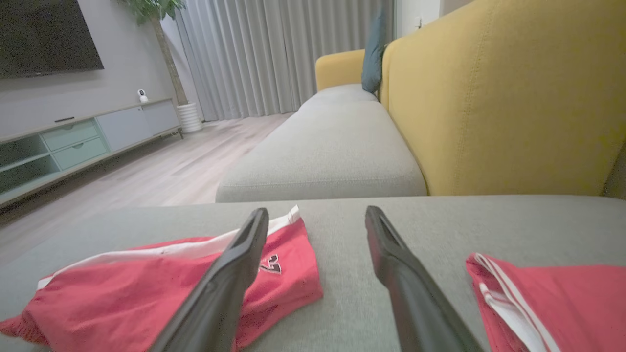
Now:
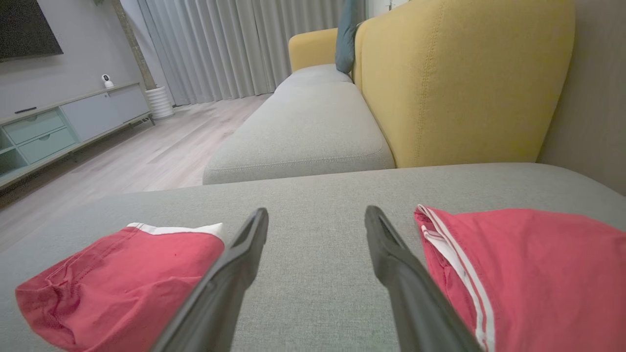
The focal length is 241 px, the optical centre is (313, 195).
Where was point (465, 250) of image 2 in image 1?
[551, 330]
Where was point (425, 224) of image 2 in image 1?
[485, 281]
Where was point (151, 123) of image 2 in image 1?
[180, 137]
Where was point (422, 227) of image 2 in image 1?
[481, 285]
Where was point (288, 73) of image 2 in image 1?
[314, 92]
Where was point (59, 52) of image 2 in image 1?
[101, 67]
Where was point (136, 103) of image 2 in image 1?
[167, 117]
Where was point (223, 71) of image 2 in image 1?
[251, 90]
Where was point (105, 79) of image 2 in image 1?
[141, 94]
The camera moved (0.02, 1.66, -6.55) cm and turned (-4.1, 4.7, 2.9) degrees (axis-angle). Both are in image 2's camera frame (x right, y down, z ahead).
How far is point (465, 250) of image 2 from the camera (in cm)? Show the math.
Same point in image 1: (551, 330)
Lens distortion: too large to triangulate
Estimated depth ≈ 23.6 cm
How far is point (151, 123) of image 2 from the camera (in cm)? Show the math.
Same point in image 1: (180, 137)
Lens distortion: small
Corrected for the turn = (180, 137) rotated by (4.1, -4.7, -2.9) degrees = (146, 123)
Parallax in x = 146 − 151 = -5 px, too small to triangulate
Estimated depth ≈ 299.2 cm
